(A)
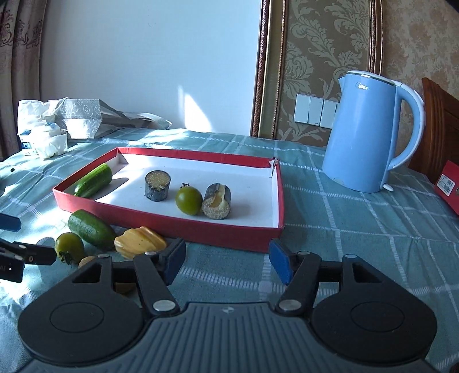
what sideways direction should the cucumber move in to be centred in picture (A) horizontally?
right
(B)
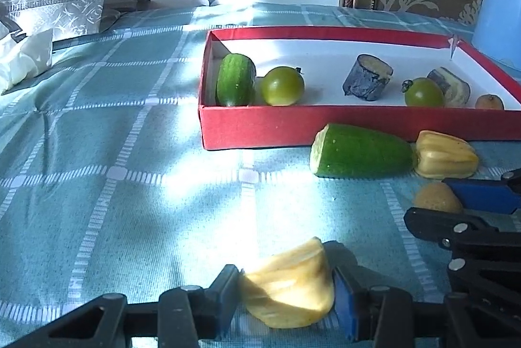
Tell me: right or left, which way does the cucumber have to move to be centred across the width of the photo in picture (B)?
left
